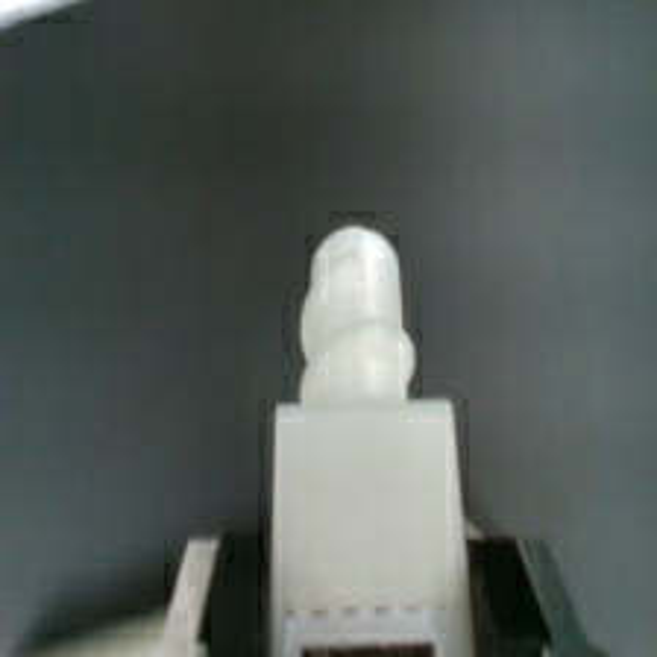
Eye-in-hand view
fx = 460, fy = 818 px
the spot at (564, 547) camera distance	17.6 centimeters
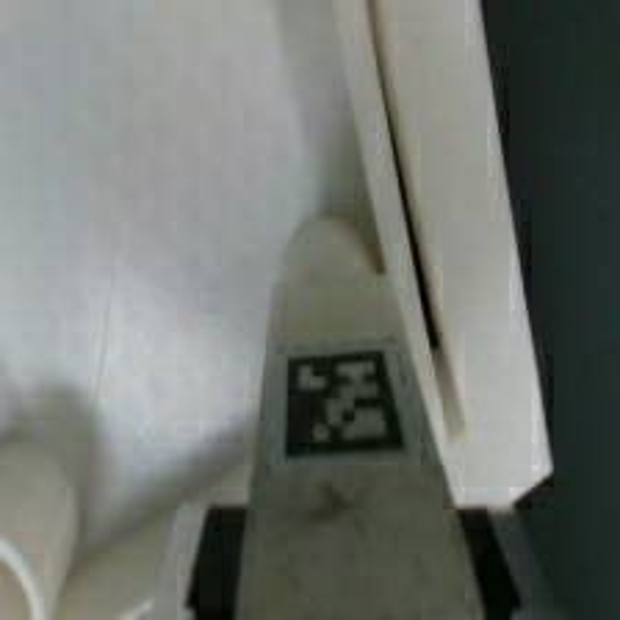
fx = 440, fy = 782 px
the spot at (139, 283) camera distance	13.7 centimeters
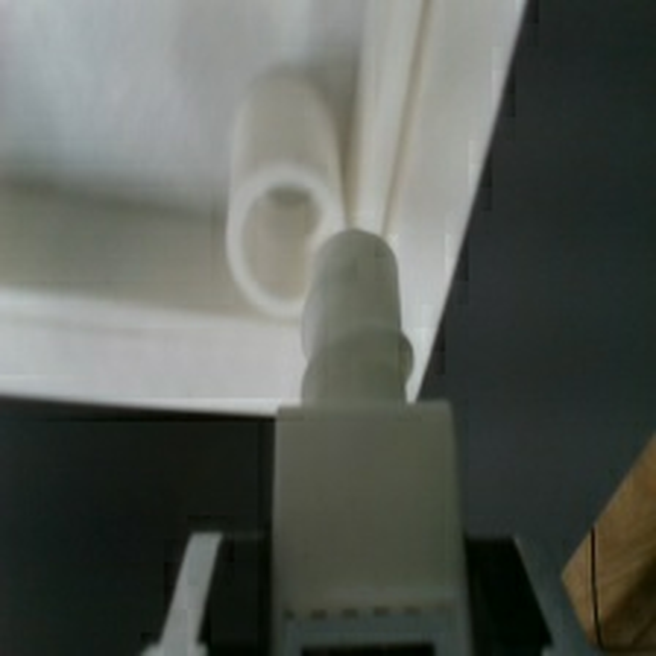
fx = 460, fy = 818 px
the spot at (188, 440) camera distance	20.8 centimeters
